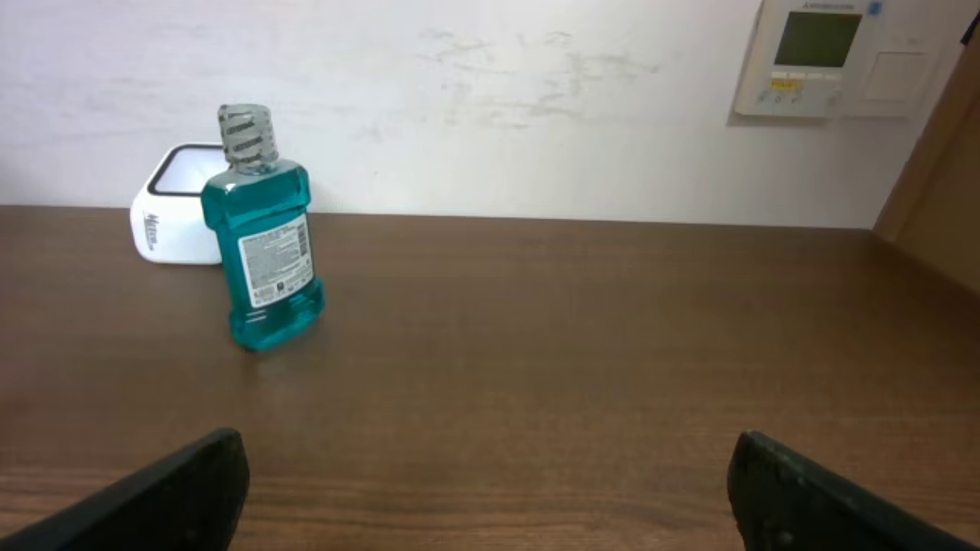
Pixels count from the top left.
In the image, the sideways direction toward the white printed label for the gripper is left.
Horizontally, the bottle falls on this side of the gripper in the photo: left
